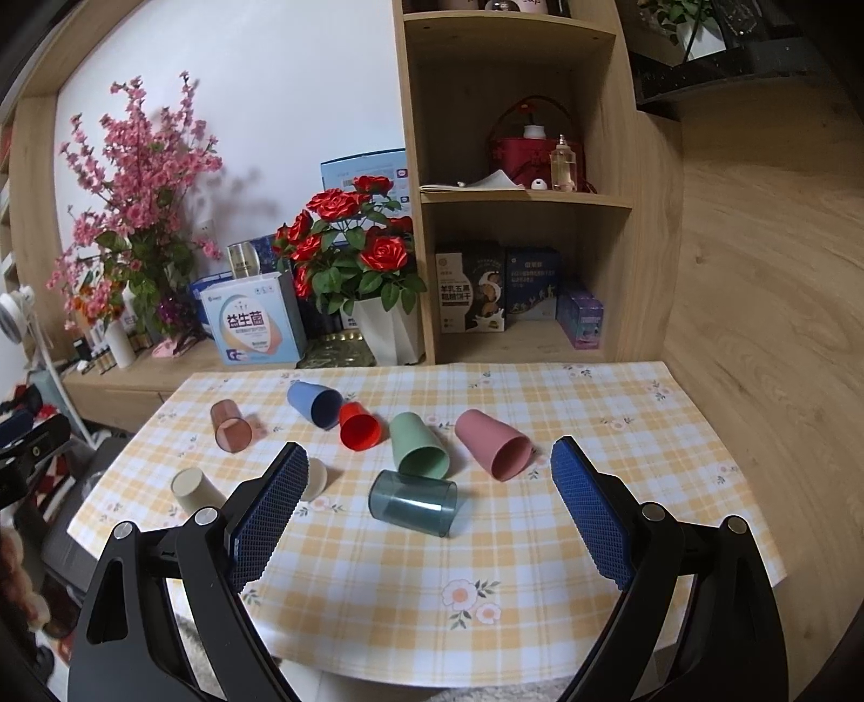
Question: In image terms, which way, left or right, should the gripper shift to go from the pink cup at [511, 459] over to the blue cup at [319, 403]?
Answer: left

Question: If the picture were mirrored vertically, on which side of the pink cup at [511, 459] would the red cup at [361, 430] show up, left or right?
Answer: left

